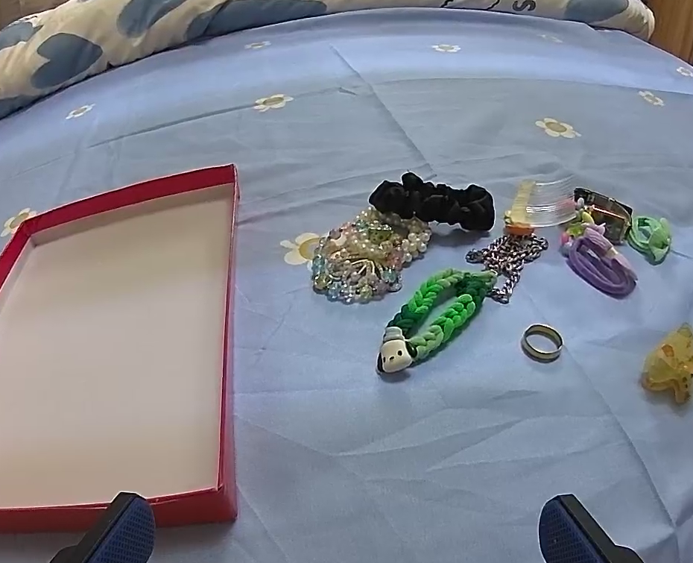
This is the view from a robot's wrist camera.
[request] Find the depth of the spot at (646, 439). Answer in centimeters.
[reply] 18.5cm
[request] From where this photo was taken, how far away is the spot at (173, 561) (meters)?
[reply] 0.158m
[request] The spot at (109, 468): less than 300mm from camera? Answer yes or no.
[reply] yes
